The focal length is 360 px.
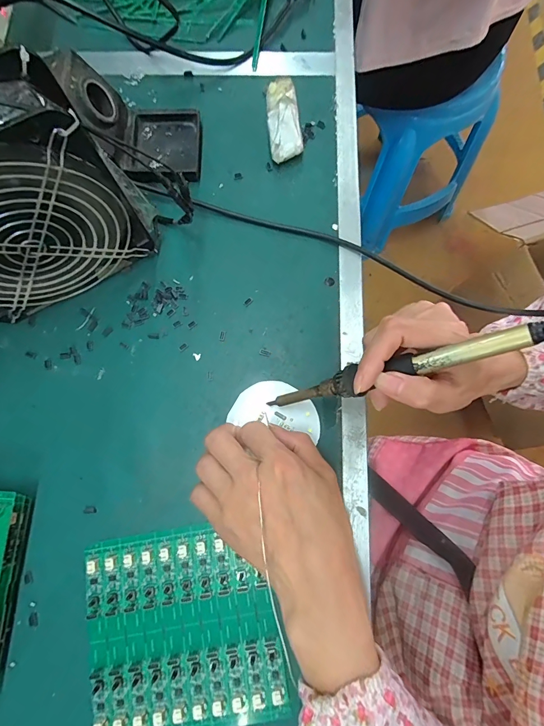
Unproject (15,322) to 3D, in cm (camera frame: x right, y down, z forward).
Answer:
(-22.9, -3.6, 31.9)

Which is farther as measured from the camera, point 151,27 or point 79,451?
point 151,27

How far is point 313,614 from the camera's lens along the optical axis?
0.209 meters

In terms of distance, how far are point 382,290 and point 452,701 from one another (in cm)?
98.7

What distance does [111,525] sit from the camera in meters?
0.285

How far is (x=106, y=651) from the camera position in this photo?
26.5 centimetres

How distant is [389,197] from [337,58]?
0.645 m

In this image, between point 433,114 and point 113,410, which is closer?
point 113,410

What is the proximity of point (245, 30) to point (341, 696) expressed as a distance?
579 mm

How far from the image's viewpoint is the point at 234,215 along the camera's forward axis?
13.29 inches

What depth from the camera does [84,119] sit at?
0.981 feet

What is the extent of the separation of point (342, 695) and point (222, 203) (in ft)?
1.232

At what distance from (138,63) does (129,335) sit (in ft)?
0.984

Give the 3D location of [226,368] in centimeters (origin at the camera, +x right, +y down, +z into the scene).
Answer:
(-3.9, 0.5, 30.8)

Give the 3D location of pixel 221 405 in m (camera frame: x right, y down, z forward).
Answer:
(-0.042, 0.036, 0.300)

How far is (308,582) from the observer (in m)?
0.214

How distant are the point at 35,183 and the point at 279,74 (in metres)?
0.292

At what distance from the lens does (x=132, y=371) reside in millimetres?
310

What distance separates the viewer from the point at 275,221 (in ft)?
1.096

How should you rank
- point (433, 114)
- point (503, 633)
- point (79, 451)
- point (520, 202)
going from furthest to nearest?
point (520, 202)
point (433, 114)
point (79, 451)
point (503, 633)

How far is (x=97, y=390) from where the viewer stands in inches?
12.13

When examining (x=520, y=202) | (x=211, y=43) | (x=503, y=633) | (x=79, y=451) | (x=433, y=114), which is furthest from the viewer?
(x=520, y=202)

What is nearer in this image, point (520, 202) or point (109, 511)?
point (109, 511)
